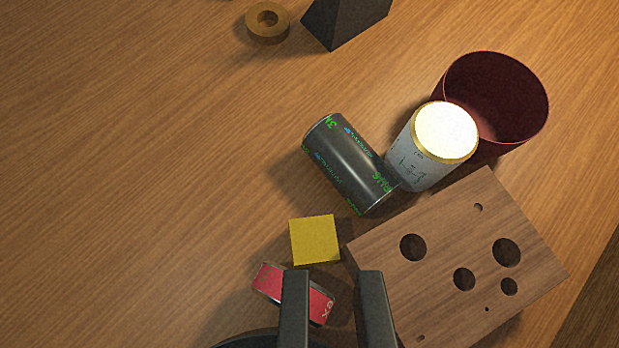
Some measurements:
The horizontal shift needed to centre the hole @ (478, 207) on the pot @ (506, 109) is 0.144 m.
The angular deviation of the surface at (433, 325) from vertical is 90°.
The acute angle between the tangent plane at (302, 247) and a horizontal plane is 0°.
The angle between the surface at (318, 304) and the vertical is 51°.
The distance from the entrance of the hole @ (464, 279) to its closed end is 0.029 m.
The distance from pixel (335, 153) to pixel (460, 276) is 0.196 m.
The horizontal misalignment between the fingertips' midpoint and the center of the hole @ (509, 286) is 0.209 m.
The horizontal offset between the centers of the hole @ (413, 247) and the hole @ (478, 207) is 0.089 m.
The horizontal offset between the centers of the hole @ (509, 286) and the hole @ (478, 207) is 0.085 m.
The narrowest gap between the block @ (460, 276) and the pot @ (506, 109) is 0.023 m.
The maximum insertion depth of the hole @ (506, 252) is 0.032 m.
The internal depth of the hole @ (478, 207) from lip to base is 0.004 m.
